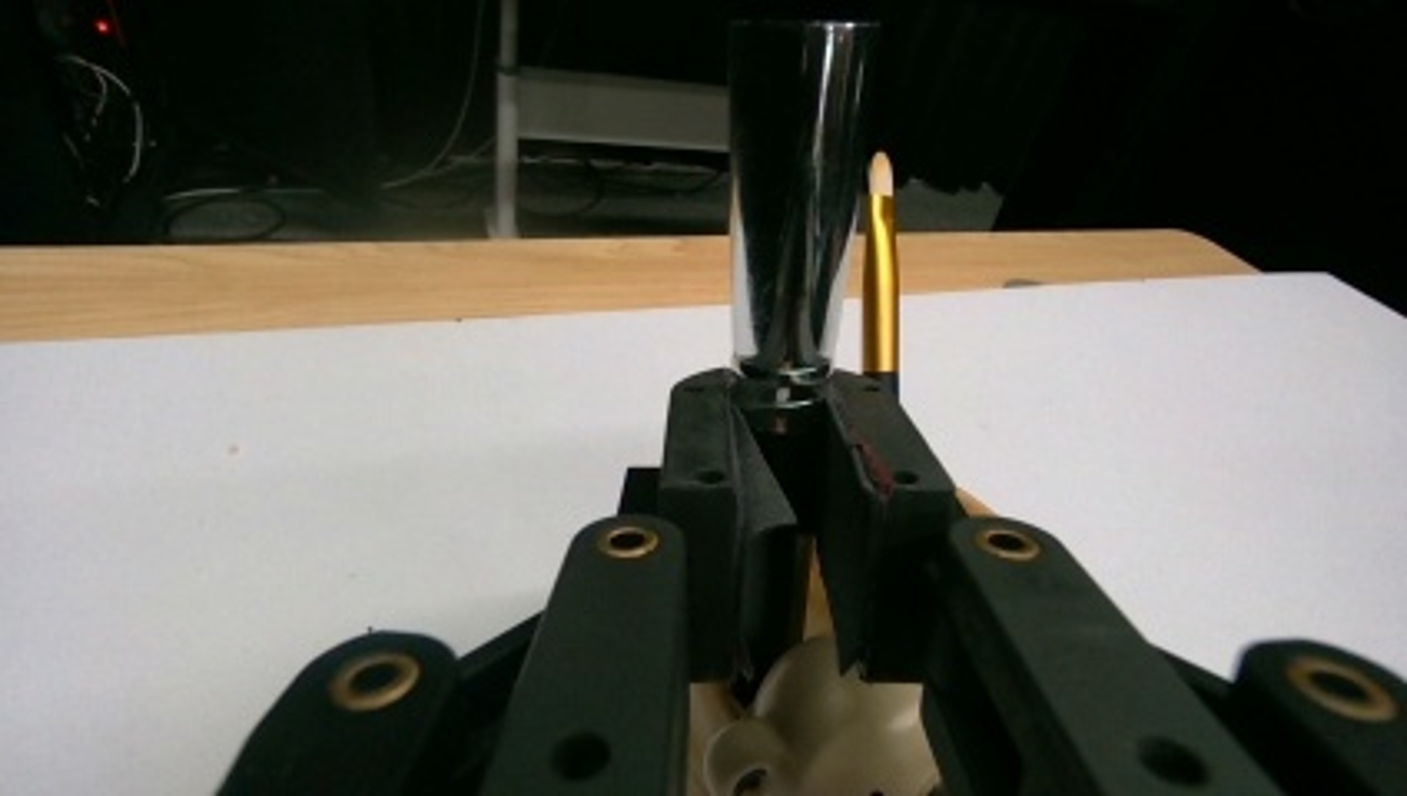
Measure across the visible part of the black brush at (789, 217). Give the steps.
Physical size ≈ 1.5 cm
Edges: (735, 217), (854, 217)
Size in pixels = 854 − 735 = 119 px
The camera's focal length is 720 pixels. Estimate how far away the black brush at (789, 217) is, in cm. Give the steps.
Depth = focal length × physical size ÷ size in pixels = 720 × 1.5 ÷ 119 = 9.1 cm
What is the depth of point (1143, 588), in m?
0.248
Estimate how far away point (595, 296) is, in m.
0.354
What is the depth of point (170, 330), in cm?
27.6
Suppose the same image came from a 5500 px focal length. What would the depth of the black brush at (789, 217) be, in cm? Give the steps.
Depth = focal length × physical size ÷ size in pixels = 5500 × 1.5 ÷ 119 = 69.3 cm
